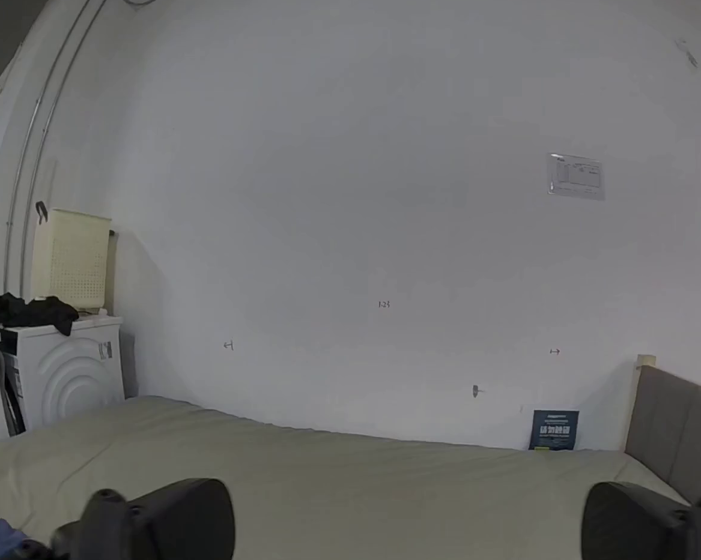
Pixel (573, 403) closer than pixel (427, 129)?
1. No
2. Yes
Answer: 2
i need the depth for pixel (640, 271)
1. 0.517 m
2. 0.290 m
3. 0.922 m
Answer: 3
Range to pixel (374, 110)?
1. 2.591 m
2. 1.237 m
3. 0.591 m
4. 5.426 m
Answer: 2
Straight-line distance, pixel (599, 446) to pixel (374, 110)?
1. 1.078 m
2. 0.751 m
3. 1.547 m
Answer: 3
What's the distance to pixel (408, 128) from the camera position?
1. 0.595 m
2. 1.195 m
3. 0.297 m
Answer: 2
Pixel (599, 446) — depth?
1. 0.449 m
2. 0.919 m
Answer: 2
